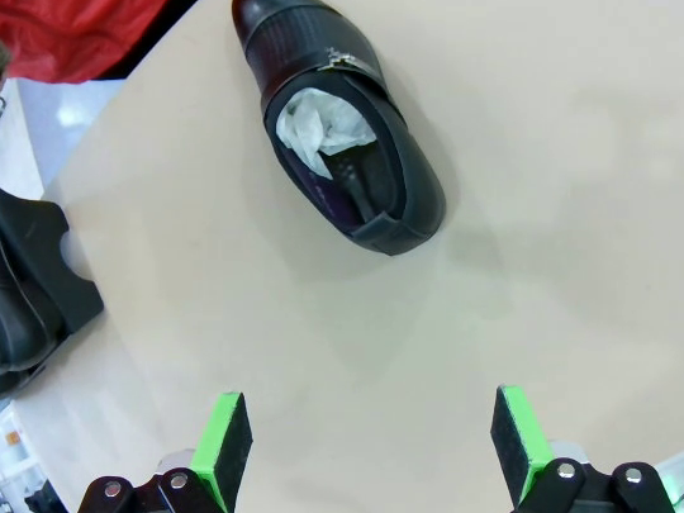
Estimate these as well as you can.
> Of the two, point (295, 57) and point (100, 53), which one is farther back?
point (100, 53)
> Of the two, point (333, 278) and point (599, 243), which one is farther back?
point (333, 278)
> i need the depth for point (480, 457)
36.0 centimetres
> Range to point (351, 245)?
38.1 centimetres
> In this image, is point (335, 359) over 30 centimetres away from the camera? True or false?
true
> Quick check: how far is point (480, 457) from point (100, 53)?
71.3 centimetres
